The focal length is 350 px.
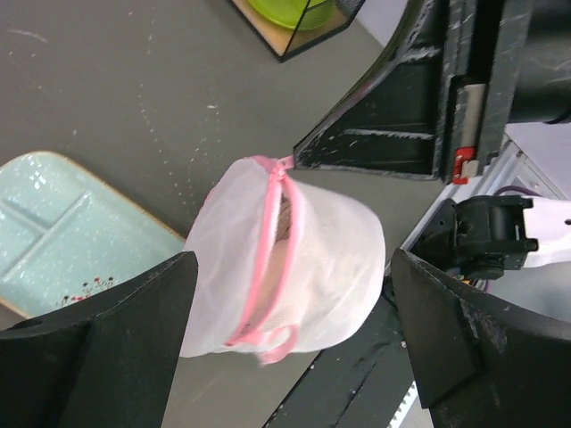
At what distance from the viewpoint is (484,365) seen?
7.5 centimetres

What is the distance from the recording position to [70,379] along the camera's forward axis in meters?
0.067

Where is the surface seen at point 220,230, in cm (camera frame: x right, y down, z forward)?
(-4.6, 1.1, 23.2)

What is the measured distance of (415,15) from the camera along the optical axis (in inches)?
6.10

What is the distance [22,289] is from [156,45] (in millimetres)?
328

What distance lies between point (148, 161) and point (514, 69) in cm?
36.7

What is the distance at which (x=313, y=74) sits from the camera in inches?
20.68

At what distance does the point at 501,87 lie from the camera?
0.145 m

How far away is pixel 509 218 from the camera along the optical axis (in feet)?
1.190

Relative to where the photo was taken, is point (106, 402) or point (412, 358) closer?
point (106, 402)

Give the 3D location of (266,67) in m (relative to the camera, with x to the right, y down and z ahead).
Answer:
(-0.034, -0.212, 0.500)

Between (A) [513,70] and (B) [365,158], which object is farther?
(B) [365,158]

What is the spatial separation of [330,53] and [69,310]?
55.5 cm

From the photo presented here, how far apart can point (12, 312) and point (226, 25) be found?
0.437 m

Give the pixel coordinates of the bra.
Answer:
(290,218)

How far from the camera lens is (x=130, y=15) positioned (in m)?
0.452

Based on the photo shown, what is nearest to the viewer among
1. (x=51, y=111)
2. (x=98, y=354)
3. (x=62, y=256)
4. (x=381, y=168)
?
(x=98, y=354)

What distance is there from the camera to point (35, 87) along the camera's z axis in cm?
38.5
